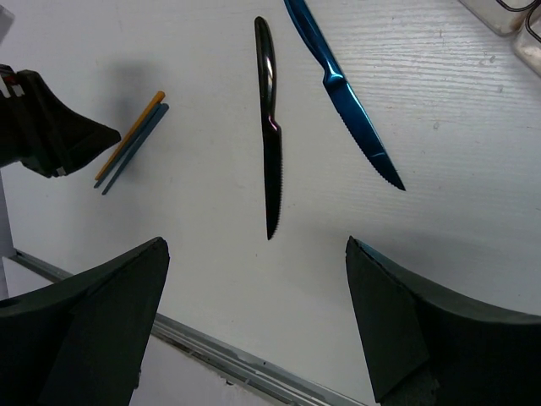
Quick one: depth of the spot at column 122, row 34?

Roughly 40.0 centimeters

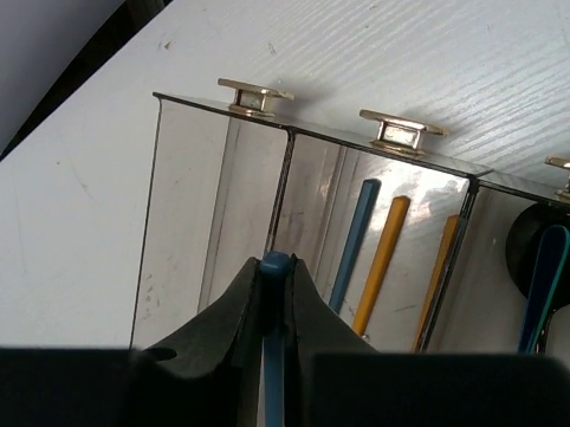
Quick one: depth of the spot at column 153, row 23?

Roughly 31.3 centimeters

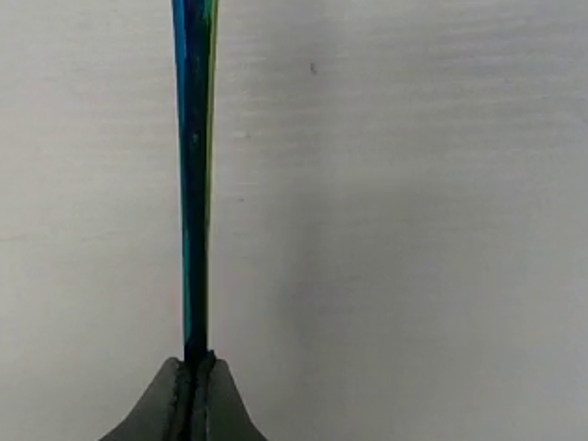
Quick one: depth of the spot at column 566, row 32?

Roughly 17.6 centimeters

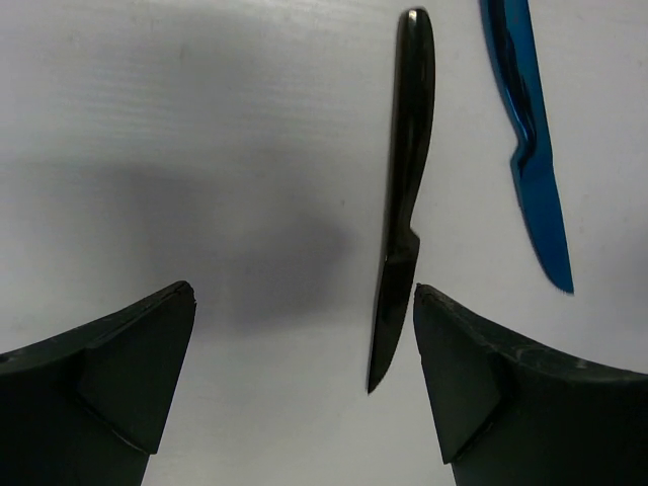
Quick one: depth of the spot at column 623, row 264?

Roughly 25.7 centimeters

